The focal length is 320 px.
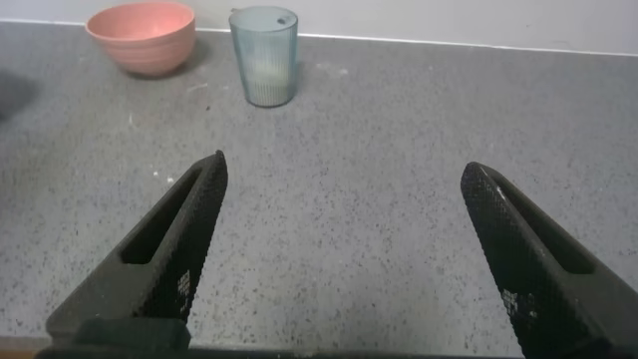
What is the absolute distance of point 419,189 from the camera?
0.36 meters

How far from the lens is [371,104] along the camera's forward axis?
47.0 centimetres

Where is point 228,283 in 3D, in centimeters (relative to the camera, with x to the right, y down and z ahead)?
(-7.4, 8.5, 27.3)

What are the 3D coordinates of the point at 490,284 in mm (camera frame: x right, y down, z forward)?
(153, 89, 283)

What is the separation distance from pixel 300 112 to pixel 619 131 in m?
0.45

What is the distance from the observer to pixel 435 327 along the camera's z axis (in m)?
0.26

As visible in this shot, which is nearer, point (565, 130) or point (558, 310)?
point (558, 310)

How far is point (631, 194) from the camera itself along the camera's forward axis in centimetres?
36.6

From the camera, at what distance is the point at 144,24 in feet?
1.68

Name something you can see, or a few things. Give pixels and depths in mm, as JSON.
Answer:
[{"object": "powder", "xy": [263, 67], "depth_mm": 404}]

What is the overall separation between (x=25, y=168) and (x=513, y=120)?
2.025 ft

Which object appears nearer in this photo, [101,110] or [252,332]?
[252,332]

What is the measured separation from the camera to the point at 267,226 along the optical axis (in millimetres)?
316

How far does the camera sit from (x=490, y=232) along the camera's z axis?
100mm

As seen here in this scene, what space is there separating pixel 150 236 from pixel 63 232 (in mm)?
294

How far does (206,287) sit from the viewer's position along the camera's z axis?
271mm

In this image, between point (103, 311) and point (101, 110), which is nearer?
point (103, 311)

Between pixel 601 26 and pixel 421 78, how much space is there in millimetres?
384
